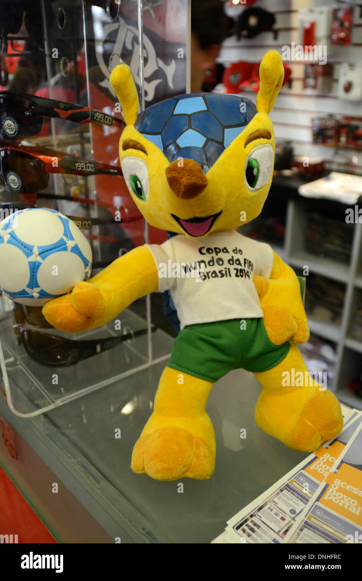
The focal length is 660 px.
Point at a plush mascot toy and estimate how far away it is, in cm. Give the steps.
Pixel: (229, 286)
Endpoints: (185, 97), (211, 472)
Size in pixels = sqrt((211 - 185)^2 + (472 - 97)^2) = 376 px
Physical size: about 31.2 cm
Distance from the camera = focal length * physical size / size in pixels = 660 * 31.2 / 376 = 54.8 cm
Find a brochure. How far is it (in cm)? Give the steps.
Pixel: (287, 495)
Endpoints: (212, 541), (360, 421)
Size in pixels = sqrt((360 - 212)^2 + (541 - 421)^2) = 191 px
Physical size: about 15.7 cm
Distance from the camera = focal length * physical size / size in pixels = 660 * 15.7 / 191 = 54.3 cm
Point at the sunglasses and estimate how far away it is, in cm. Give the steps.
Pixel: (57, 344)
Endpoints: (14, 330), (153, 331)
Size in pixels = sqrt((153 - 14)^2 + (331 - 330)^2) = 139 px
Physical size: about 14.1 cm
Distance from the camera = focal length * physical size / size in pixels = 660 * 14.1 / 139 = 66.9 cm
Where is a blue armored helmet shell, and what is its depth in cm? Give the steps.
Pixel: (196, 125)
Endpoints: (140, 132), (254, 115)
Size in pixels = sqrt((254 - 140)^2 + (132 - 115)^2) = 115 px
Physical size: about 9.0 cm
Distance from the camera = focal length * physical size / size in pixels = 660 * 9.0 / 115 = 51.7 cm
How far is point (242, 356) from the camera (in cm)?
56.2
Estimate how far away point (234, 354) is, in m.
0.56
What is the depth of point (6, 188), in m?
0.62
